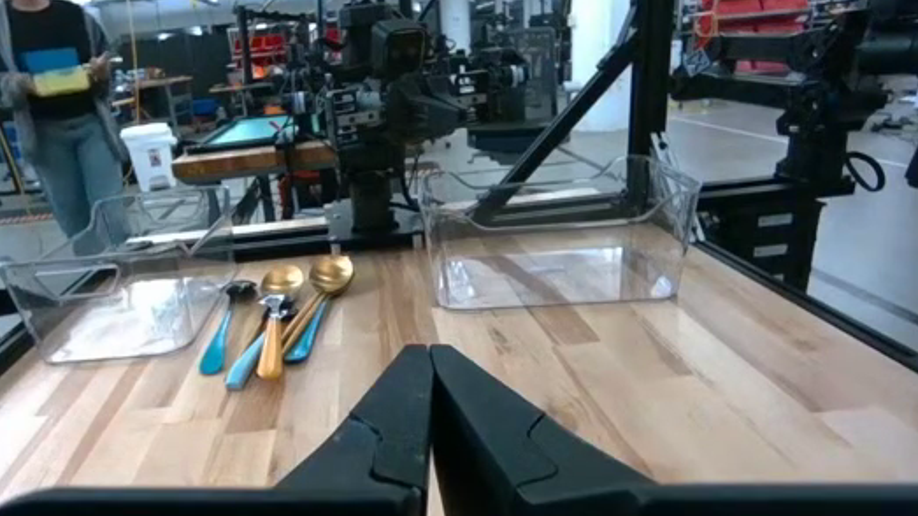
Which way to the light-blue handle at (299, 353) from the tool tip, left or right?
left
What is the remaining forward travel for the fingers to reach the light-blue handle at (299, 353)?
about 34.8 cm
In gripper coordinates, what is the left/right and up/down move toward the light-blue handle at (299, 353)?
8.2 cm to the left and 18.1 cm down
